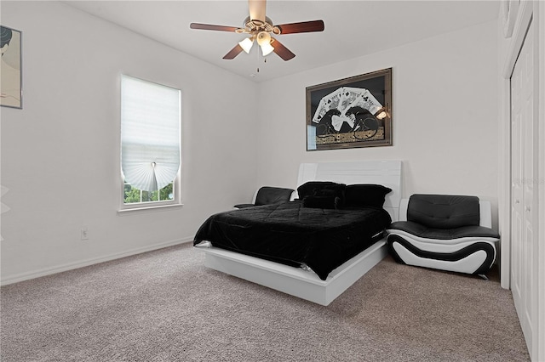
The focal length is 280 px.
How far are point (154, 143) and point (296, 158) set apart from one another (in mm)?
2469

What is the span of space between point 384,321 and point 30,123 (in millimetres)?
3781

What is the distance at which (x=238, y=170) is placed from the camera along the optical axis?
5.33 metres

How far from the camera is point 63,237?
309cm

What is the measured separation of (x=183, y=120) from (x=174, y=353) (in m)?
3.48

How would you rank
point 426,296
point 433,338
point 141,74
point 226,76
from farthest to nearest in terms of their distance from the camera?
1. point 226,76
2. point 141,74
3. point 426,296
4. point 433,338

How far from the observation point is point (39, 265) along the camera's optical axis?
9.60 ft

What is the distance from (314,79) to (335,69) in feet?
1.32

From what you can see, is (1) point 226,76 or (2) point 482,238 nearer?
(2) point 482,238

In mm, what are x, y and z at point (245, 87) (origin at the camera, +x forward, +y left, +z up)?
(5445, 530, 1841)

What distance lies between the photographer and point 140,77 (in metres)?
3.79

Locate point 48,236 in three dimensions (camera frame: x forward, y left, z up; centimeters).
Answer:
(298, 243, -60)

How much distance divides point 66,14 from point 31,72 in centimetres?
80

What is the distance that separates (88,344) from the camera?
1.75 metres

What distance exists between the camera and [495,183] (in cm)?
339

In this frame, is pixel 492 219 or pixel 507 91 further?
pixel 492 219

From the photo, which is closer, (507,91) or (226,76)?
(507,91)

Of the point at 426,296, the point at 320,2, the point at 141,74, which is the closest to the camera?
the point at 426,296

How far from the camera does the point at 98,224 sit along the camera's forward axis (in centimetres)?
339

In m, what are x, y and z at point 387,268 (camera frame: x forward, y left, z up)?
(3.15, -1.31, -1.00)

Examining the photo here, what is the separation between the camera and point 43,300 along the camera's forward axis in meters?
2.37

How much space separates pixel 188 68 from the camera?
4418 millimetres

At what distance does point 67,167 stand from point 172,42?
2.23 meters
